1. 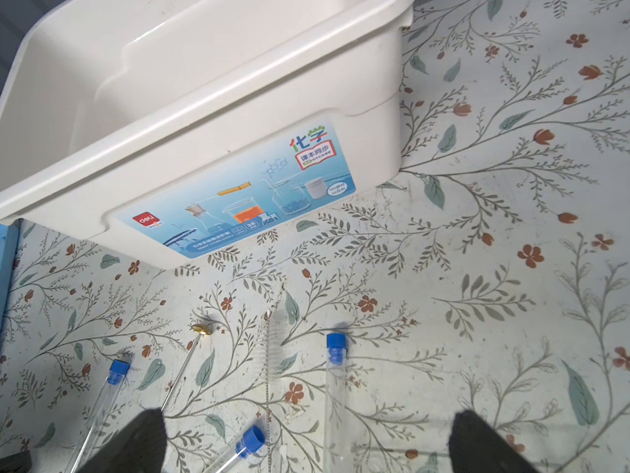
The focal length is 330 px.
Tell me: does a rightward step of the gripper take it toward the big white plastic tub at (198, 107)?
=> no
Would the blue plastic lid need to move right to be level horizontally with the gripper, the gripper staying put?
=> yes
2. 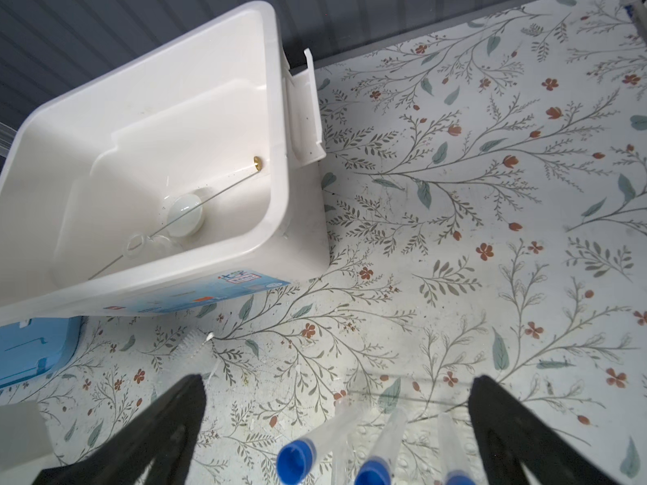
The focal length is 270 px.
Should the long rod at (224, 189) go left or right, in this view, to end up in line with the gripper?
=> right
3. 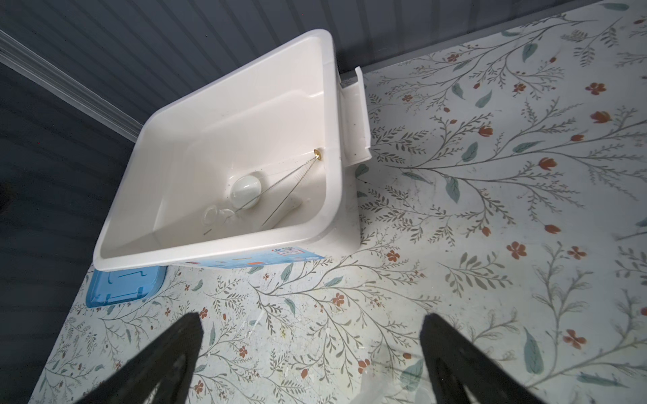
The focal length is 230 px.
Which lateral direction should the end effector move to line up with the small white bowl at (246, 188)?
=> left
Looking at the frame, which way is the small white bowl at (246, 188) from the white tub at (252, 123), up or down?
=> down
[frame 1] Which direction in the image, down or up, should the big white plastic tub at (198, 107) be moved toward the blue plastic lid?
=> down
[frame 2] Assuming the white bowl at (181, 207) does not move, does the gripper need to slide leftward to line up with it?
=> yes
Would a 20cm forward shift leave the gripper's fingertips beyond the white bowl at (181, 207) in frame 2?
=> no
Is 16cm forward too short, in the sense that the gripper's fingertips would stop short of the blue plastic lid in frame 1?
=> no
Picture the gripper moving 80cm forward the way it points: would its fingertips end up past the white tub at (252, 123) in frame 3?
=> yes
